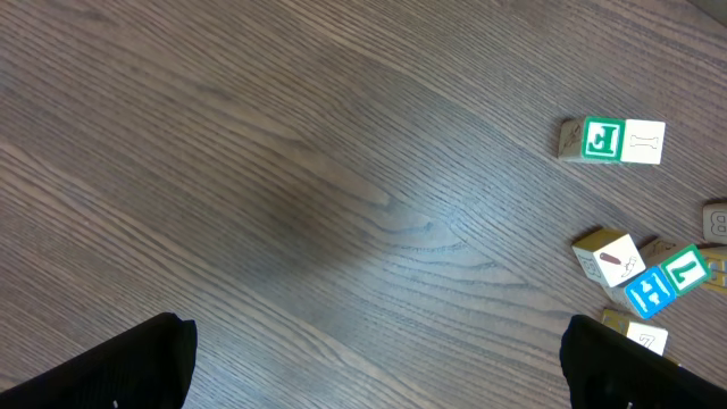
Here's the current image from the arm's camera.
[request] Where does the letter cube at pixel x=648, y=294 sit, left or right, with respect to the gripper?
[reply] right
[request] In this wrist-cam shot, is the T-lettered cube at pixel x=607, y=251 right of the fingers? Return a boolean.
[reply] True
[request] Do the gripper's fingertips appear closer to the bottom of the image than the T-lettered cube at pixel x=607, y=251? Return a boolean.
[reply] True
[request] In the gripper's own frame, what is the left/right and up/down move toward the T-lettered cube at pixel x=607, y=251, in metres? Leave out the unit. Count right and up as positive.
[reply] (0.179, -0.077)
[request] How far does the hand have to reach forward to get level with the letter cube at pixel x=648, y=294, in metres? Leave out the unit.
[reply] 0.143
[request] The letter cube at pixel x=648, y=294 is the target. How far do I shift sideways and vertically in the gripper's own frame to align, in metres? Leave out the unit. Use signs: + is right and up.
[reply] (0.209, -0.106)
